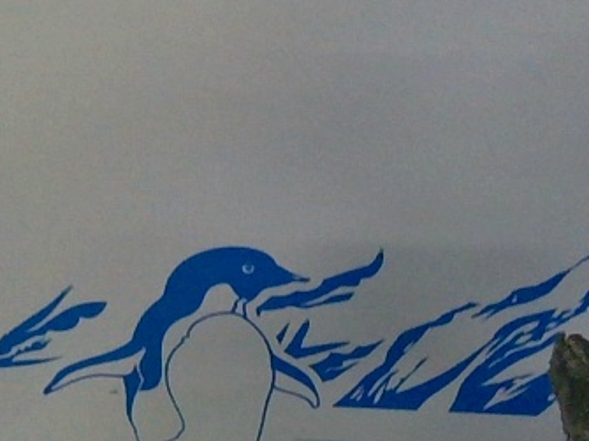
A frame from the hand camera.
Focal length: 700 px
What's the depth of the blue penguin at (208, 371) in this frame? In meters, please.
Around 0.264 meters.
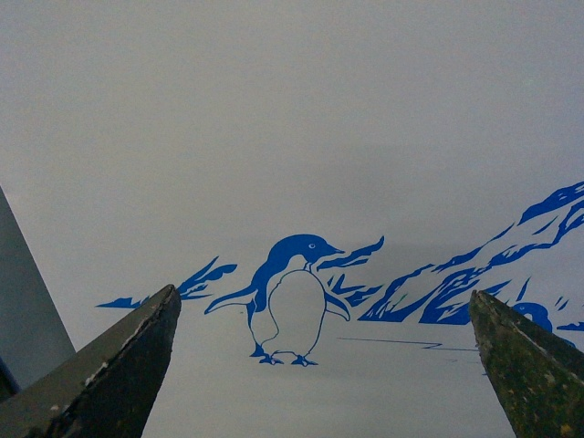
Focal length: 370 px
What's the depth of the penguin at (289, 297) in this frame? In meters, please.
Around 0.260 meters.
